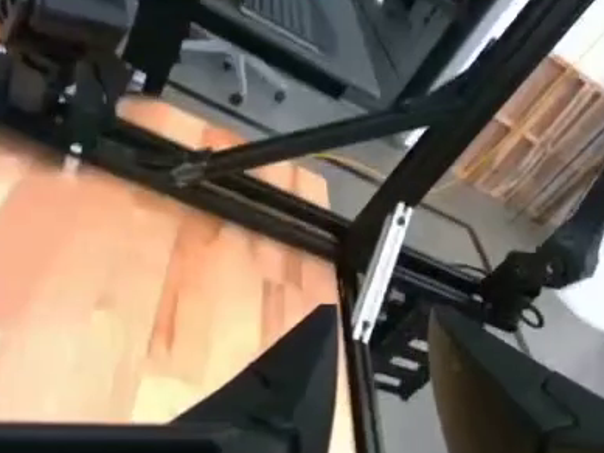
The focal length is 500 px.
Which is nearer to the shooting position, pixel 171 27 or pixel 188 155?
pixel 188 155

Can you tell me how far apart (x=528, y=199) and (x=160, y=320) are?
11.911 ft

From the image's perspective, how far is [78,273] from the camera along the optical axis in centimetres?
40.8

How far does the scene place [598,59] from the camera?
2.789 m

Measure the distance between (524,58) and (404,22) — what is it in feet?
10.307

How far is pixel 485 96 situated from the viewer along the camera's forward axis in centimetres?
46.4

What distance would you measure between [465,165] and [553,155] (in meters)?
0.608

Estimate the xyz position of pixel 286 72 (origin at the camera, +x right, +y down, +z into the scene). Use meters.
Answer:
(-0.027, -0.280, 0.923)

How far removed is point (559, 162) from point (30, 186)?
3610 mm

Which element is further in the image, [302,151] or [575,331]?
[575,331]

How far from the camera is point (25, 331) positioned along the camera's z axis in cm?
35.4

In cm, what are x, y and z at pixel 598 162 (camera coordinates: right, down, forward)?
(207.4, -45.2, 337.5)

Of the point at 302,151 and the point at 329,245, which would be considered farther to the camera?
the point at 329,245

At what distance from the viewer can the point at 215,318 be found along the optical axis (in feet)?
1.463

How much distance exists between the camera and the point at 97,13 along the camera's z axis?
1.374 ft

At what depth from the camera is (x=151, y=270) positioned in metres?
0.449

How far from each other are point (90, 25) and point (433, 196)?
9.561 feet

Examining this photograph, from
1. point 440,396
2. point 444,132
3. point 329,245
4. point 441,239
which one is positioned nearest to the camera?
point 440,396

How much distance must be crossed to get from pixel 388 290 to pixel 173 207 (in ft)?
0.944

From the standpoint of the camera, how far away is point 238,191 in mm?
575

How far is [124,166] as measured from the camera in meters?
0.507

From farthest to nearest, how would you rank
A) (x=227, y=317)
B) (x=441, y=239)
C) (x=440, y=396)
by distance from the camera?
(x=441, y=239), (x=227, y=317), (x=440, y=396)

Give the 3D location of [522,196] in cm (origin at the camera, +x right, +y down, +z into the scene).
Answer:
(161.0, -22.1, 356.5)
